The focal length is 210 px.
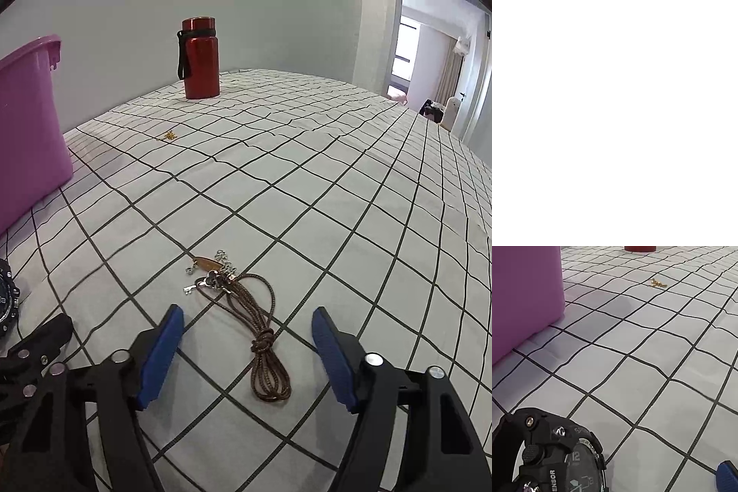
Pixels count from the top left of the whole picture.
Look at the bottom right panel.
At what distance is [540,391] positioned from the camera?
0.497 feet

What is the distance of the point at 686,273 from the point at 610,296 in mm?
154

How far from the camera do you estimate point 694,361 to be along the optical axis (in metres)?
0.164

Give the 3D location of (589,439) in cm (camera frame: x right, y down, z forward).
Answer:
(-1.2, 3.1, 8.9)

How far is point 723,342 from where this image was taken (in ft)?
0.595

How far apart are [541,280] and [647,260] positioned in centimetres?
26.2

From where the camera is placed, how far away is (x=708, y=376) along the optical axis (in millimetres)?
151

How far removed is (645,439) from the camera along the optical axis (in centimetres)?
11.9

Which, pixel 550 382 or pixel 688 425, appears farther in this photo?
pixel 550 382

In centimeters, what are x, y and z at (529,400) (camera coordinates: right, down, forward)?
(-6.4, 2.2, 14.6)

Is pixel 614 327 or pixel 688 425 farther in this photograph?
pixel 614 327

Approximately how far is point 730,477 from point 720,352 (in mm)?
121

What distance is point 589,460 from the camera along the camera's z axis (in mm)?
86

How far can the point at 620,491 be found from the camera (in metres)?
0.098

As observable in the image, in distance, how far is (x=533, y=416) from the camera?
2.93 inches

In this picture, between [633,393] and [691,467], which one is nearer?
[691,467]

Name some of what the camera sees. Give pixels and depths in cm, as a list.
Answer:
- black sport watch (560,483): 5.8 cm

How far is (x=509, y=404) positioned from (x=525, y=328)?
0.076 meters
